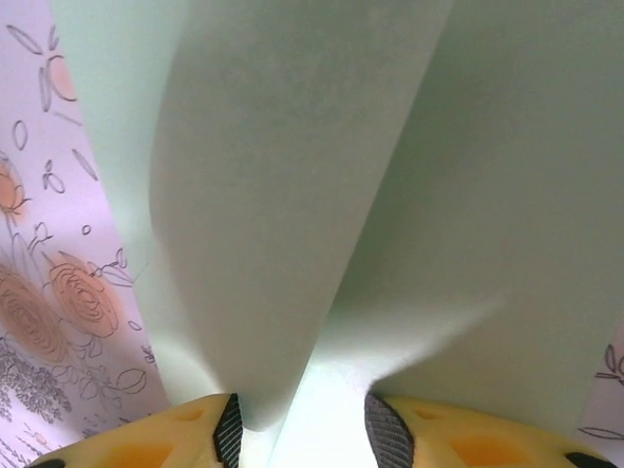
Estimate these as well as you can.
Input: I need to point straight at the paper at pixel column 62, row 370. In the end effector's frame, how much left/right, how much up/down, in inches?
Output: 3.6 left and 1.3 down
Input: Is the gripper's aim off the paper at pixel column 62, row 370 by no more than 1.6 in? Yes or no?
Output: No.
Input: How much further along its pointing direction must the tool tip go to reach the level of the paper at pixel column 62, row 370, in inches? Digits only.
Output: 2.0
